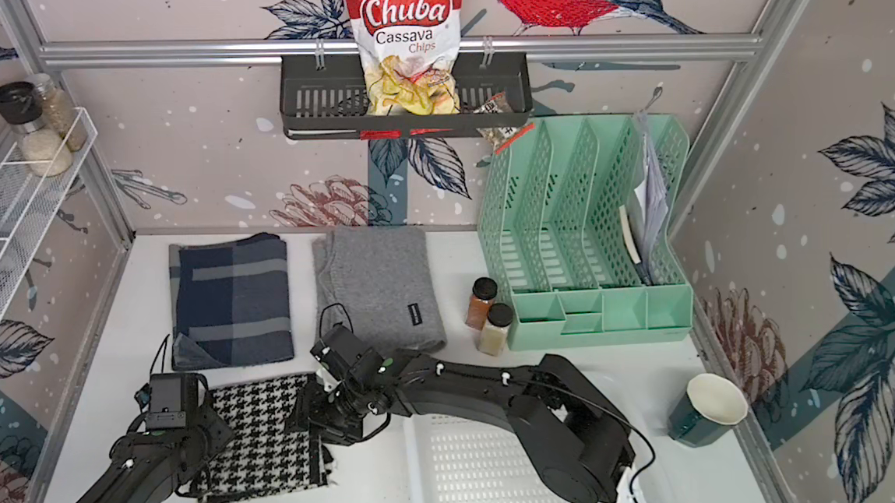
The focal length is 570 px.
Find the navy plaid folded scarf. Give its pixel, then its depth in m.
(230, 298), 1.094 m
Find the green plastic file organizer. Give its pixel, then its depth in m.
(575, 216), 1.113 m
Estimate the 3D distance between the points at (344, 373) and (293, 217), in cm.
56.8
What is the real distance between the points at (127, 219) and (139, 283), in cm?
18.0
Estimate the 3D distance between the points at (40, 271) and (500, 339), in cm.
81.8
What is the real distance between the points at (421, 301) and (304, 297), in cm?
23.3
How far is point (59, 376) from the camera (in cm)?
104.2
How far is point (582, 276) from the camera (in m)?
1.083
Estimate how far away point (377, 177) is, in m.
1.205
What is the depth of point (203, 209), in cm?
124.7
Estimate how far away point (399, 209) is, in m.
1.248
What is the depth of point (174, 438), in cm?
65.4
